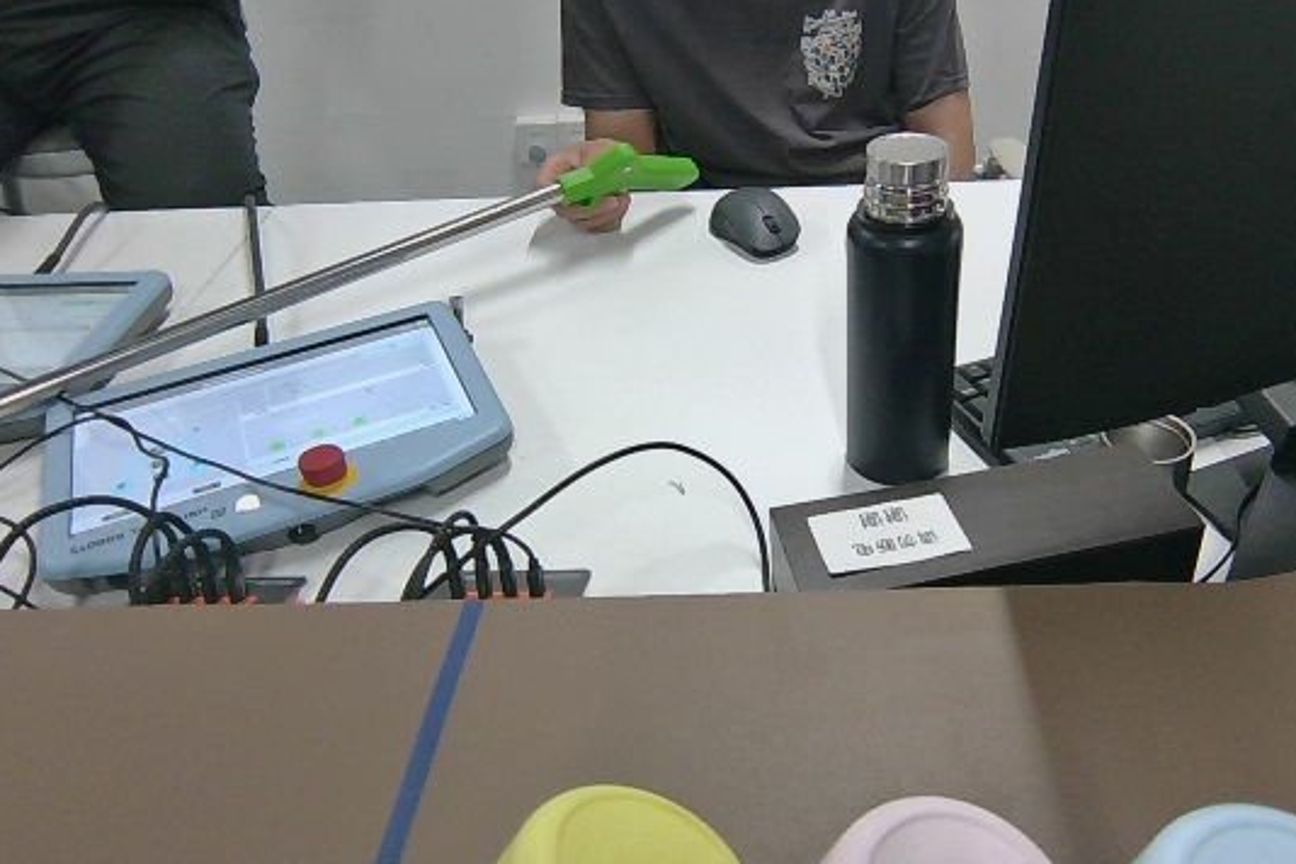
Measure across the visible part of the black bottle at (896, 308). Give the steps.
Physical size ≈ 6.5 cm
Opposite edges: (848, 308), (955, 308)
Size in the image = 955 - 848 = 107 px
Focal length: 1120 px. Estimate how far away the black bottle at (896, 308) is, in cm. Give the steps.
Distance from the camera = focal length × physical size / size in the image = 1120 × 6.5 / 107 = 68.0 cm
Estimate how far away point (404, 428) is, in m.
0.774
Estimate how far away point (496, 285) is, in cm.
100.2
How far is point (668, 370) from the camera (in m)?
0.875
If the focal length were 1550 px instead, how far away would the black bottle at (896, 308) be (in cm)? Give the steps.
Distance from the camera = focal length × physical size / size in the image = 1550 × 6.5 / 107 = 94.2 cm
